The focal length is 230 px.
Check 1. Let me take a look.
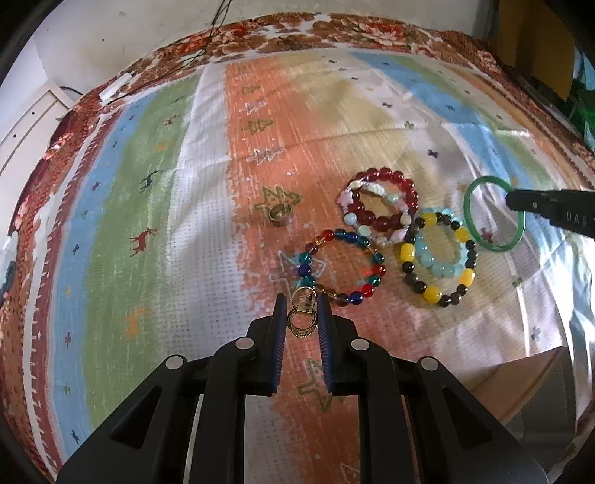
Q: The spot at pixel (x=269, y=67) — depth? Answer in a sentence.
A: Its depth is about 0.374 meters.
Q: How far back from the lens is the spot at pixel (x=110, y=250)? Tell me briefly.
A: Maybe 0.182 meters.
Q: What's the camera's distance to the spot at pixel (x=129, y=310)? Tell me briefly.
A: Around 0.151 meters.
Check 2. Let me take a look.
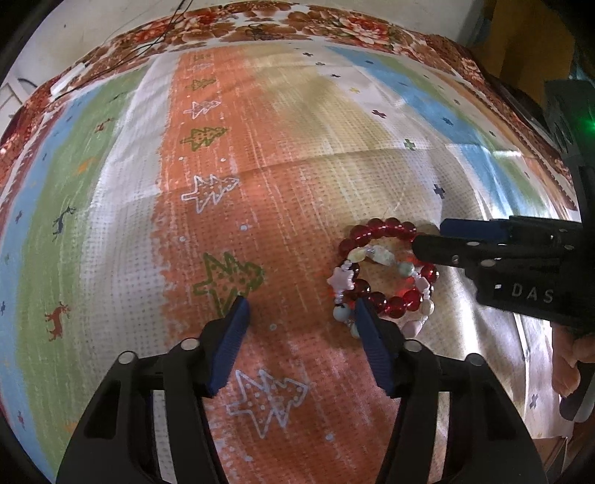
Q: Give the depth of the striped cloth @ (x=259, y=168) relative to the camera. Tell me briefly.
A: 0.161 meters, roughly.
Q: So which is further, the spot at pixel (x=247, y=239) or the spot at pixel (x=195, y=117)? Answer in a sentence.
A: The spot at pixel (x=195, y=117) is further away.
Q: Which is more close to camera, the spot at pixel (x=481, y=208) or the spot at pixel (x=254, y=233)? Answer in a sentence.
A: The spot at pixel (x=254, y=233) is the nearer one.
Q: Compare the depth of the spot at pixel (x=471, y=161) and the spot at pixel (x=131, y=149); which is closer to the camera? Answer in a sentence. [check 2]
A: The nearer one is the spot at pixel (x=131, y=149).
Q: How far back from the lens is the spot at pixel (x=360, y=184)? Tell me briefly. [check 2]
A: Roughly 0.165 meters from the viewpoint.
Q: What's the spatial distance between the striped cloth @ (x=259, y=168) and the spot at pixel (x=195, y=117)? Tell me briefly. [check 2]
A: ~0.109 meters
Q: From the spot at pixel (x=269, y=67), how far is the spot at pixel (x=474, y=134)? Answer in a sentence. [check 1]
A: I'd say 0.414 meters.
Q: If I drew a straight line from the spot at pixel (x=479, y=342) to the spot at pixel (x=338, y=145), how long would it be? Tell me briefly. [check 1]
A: About 0.236 meters.
